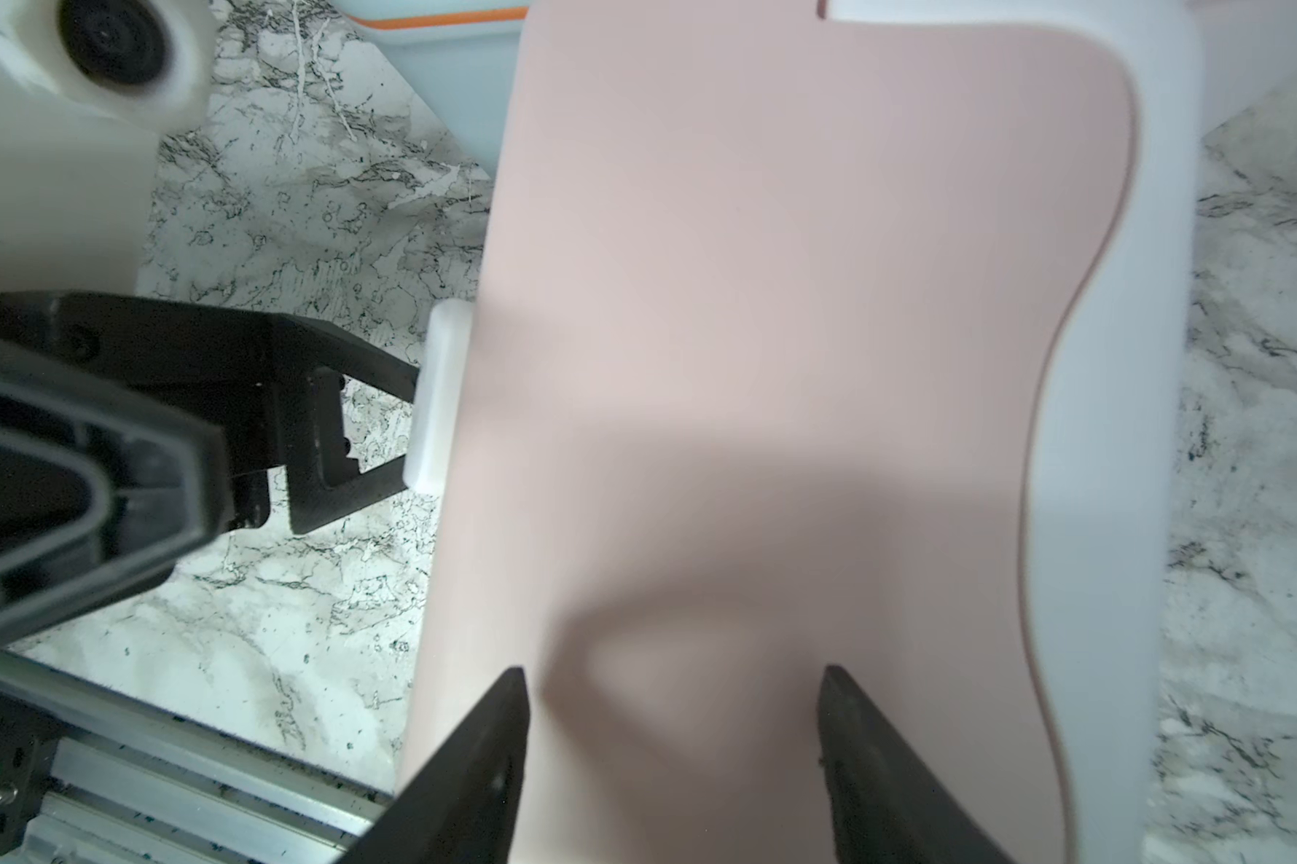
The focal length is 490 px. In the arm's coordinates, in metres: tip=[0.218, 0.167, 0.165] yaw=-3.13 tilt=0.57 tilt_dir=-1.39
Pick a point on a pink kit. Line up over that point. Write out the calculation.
Pink kit: pixel (749, 304)
Going straight down, the gripper lands at: (679, 691)
Offset right in the picture ≈ 0.015 m
Offset up in the picture ≈ 0.076 m
Picture right, in the arm's axes = (cos(yaw), sin(yaw)) = (cos(-3.13), sin(-3.13)) = (-1.000, -0.012)
Picture up, in the arm's axes = (-sin(yaw), cos(yaw)) = (0.012, -1.000)
Move = offset right × picture right + offset up × picture up = 0.015 × (-1.000, -0.012) + 0.076 × (0.012, -1.000) = (-0.014, -0.076) m
New position = tip + move = (0.218, 0.167) + (-0.014, -0.076) = (0.204, 0.091) m
Length of the move = √((-0.014)² + (-0.076)²) = 0.077 m
Lined up already (within 0.02 m)? 0.077 ≥ 0.02, so no
